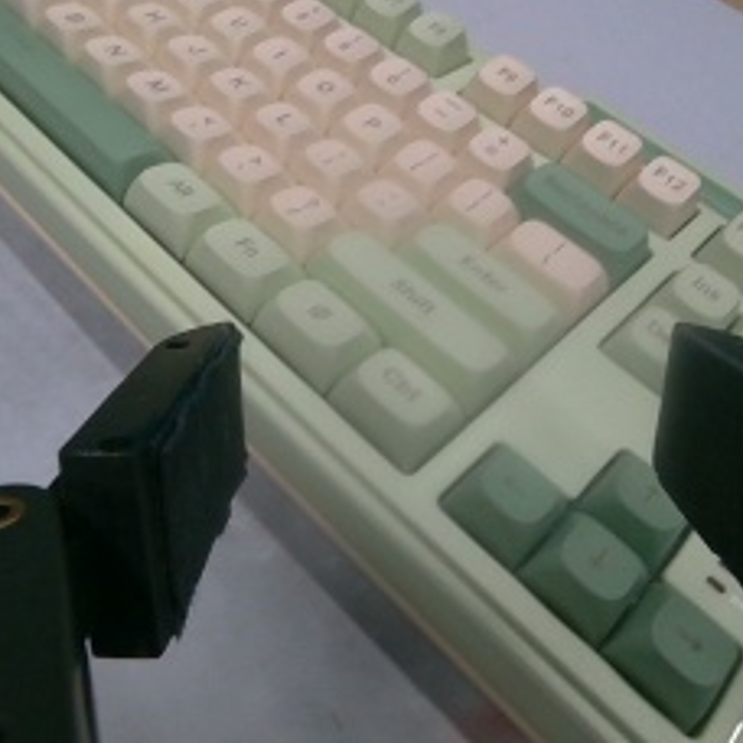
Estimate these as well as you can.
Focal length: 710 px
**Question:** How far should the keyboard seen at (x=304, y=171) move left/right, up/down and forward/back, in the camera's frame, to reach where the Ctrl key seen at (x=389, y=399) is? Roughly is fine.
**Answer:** Right 0.02 metres; down 0.05 metres; back 0.04 metres.

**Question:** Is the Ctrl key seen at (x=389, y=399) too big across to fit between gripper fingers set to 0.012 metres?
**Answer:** Yes.

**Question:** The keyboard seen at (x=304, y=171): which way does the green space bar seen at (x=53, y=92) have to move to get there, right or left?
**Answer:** Right.

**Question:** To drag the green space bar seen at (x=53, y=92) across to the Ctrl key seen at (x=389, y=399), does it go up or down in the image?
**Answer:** Down.

